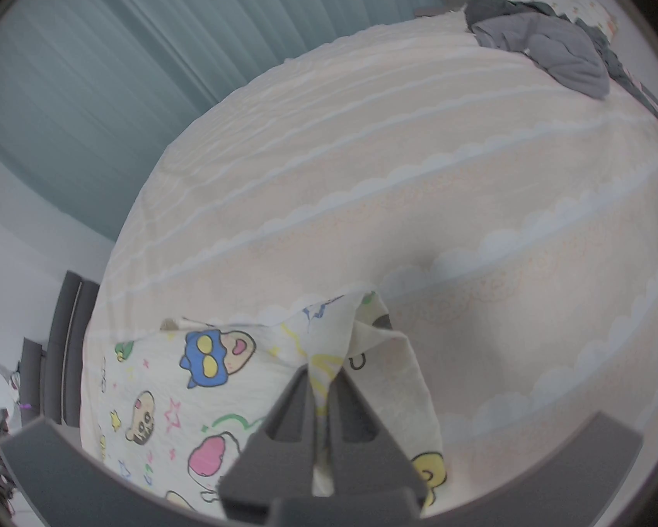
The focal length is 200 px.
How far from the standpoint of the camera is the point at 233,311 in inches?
5.52

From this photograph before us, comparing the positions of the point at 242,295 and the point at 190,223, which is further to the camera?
the point at 190,223

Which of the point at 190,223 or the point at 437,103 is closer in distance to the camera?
the point at 437,103

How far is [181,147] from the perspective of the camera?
55.5cm

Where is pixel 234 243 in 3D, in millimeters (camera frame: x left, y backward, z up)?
(87, -172, 19)

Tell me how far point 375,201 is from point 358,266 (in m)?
0.049

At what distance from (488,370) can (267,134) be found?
34.3 cm

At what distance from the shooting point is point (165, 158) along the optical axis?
0.628 meters

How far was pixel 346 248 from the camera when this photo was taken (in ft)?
0.419

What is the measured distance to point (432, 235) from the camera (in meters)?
0.110

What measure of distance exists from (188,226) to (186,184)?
149 mm

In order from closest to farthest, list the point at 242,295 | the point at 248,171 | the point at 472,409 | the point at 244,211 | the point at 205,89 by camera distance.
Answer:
1. the point at 472,409
2. the point at 242,295
3. the point at 244,211
4. the point at 248,171
5. the point at 205,89

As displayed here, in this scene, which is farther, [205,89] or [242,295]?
[205,89]

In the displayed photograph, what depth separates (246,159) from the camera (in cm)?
24.3

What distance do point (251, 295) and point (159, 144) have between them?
1506 millimetres

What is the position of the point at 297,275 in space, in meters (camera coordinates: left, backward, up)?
(0.021, -0.133, -0.008)

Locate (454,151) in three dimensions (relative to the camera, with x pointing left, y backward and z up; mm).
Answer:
(-97, -127, 84)

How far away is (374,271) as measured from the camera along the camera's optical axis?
11.5cm

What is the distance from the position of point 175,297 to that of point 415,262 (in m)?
0.227

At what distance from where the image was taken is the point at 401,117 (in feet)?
0.544

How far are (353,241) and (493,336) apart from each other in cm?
9.4

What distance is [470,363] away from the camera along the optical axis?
7.7 cm

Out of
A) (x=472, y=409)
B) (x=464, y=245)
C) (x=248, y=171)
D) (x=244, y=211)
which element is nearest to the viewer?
(x=472, y=409)
